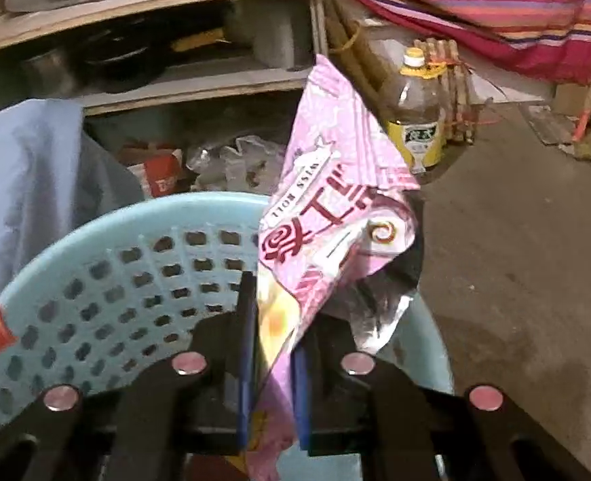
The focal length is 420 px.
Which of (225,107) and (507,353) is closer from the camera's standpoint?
(507,353)

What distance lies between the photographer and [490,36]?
38.57 inches

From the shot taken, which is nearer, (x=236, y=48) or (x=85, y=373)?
(x=85, y=373)

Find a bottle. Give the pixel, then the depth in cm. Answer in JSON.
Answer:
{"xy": [417, 107], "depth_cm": 90.7}

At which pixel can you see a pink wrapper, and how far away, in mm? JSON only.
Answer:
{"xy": [329, 203], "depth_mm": 102}

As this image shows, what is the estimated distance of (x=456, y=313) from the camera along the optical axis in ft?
2.532

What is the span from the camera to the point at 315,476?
341 millimetres

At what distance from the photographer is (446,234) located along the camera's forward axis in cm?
91.2

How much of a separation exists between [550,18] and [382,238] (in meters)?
1.261

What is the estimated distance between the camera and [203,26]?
30.50 inches

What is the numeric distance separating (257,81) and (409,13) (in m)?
0.531

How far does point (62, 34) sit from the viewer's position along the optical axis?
735 millimetres

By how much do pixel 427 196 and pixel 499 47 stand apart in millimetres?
502

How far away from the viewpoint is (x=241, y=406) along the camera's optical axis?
0.245 feet

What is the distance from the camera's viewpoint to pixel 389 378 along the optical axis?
79 mm

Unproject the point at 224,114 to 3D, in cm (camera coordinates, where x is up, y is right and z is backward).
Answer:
(31.4, -17.7, -100.6)

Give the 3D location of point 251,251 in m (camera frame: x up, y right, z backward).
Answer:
(-0.007, -0.030, -0.281)

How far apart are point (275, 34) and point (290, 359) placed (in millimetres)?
721

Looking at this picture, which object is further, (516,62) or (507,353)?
(516,62)
